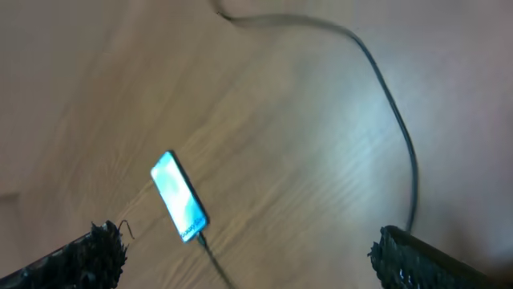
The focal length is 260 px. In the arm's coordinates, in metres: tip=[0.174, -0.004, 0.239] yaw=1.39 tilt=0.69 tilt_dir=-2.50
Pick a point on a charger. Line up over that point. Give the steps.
Charger: at (391, 100)
Spot straight below the gripper: (364, 176)
Offset right in the image ~ 0.030 m
Offset up in the image ~ 0.089 m
Image right, in the arm's axes = (cos(yaw), sin(yaw)) = (cos(1.39), sin(1.39)) = (0.180, 0.984)
Image up, in the arm's axes = (-sin(yaw), cos(yaw)) = (-0.984, 0.180)
Move = offset right * image right + offset up * image up = 0.030 * (0.180, 0.984) + 0.089 * (-0.984, 0.180) = (-0.082, 0.046) m
Target = tip + move = (0.174, -0.004) + (-0.082, 0.046) = (0.092, 0.042) m
Distance to move = sqrt((-0.082)**2 + 0.046**2) = 0.094 m
Lined up before moving (within 0.02 m)? 0.094 >= 0.02, so no
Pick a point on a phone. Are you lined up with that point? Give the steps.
Phone: at (179, 197)
Spot straight below the gripper: (364, 176)
Offset right in the image ~ -0.312 m
Offset up in the image ~ -0.055 m
Image right, in the arm's axes = (cos(yaw), sin(yaw)) = (cos(1.39), sin(1.39)) = (0.180, 0.984)
Image up, in the arm's axes = (-sin(yaw), cos(yaw)) = (-0.984, 0.180)
Move = offset right * image right + offset up * image up = -0.312 * (0.180, 0.984) + (-0.055) * (-0.984, 0.180) = (-0.002, -0.317) m
Target = tip + move = (0.174, -0.004) + (-0.002, -0.317) = (0.172, -0.321) m
Distance to move = sqrt((-0.002)**2 + (-0.317)**2) = 0.317 m
Lined up (within 0.02 m)? 0.317 >= 0.02, so no
